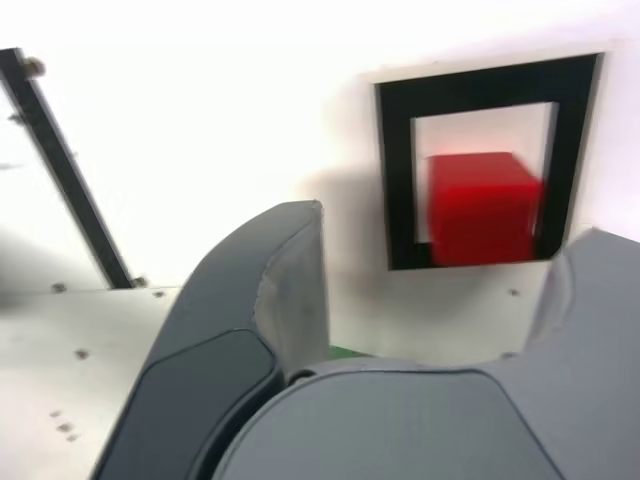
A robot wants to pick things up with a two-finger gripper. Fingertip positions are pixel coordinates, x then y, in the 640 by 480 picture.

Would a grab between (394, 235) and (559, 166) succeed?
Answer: Yes

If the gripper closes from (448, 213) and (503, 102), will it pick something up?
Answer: No

